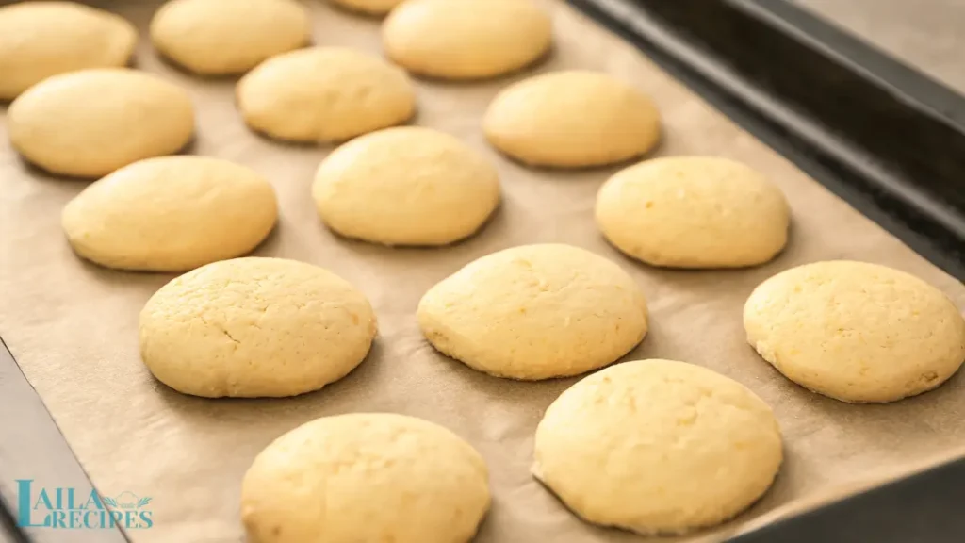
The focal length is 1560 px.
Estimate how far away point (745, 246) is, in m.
0.507
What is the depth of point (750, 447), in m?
0.415
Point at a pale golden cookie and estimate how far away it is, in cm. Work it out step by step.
Pixel: (365, 483)
Opposite edges: (241, 487), (486, 479)
Apparent size = sqrt((486 - 241)**2 + (487 - 479)**2) = 245 px
Real size ~ 6.3 cm
Depth = focal length * real size / apparent size = 1560 * 6.3 / 245 = 40.1 cm
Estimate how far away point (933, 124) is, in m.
0.519
